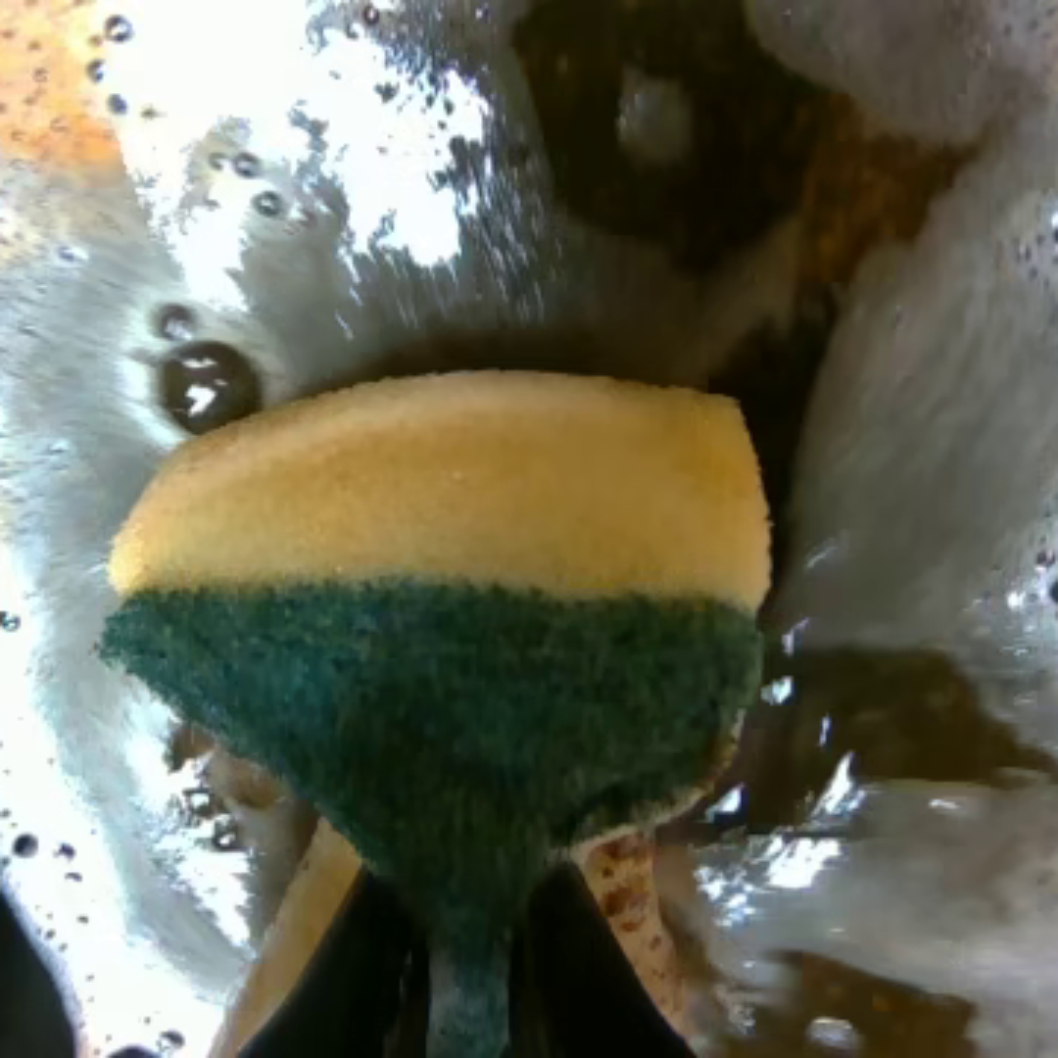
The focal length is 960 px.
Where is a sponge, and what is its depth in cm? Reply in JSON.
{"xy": [436, 568], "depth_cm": 7.1}
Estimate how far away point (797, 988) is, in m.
0.110
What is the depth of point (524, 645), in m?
0.070
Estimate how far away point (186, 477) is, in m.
0.079
